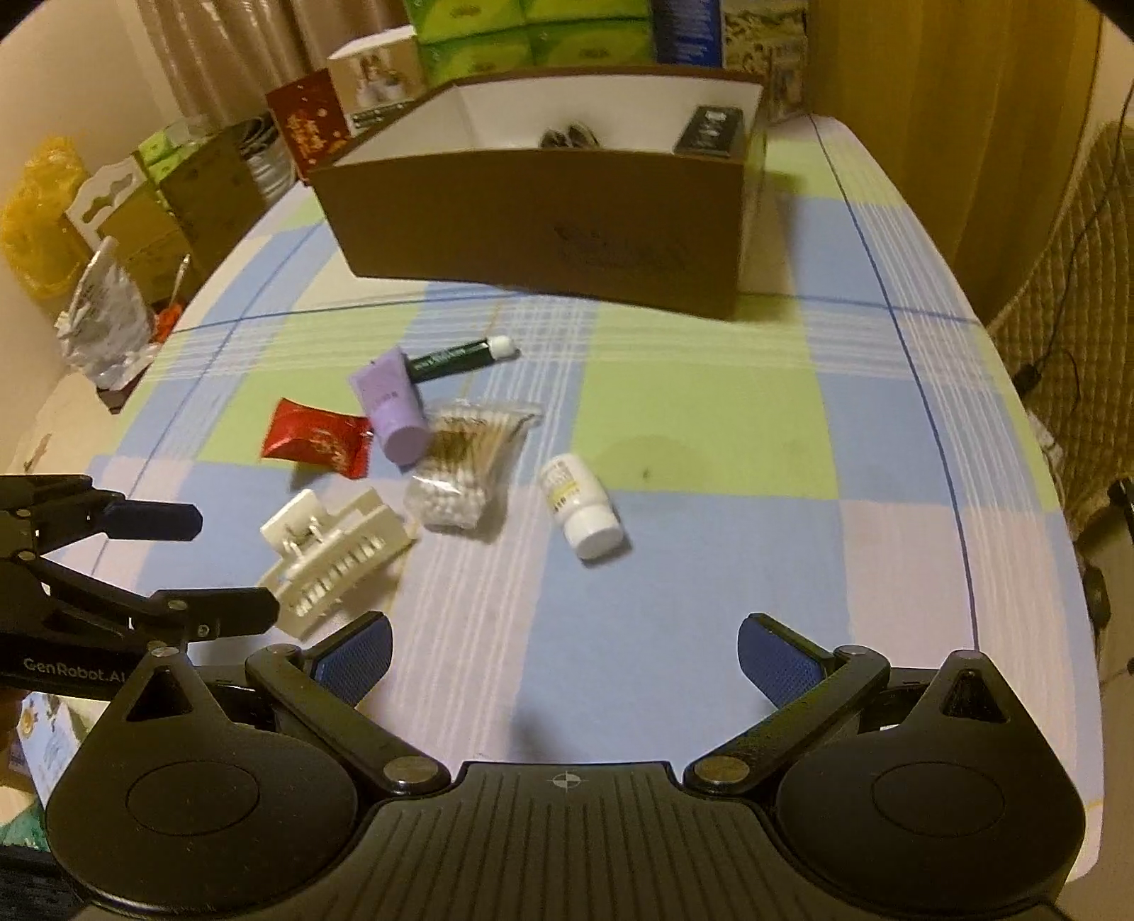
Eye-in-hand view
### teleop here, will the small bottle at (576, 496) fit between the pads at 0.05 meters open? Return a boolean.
true

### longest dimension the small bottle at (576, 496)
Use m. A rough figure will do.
0.05

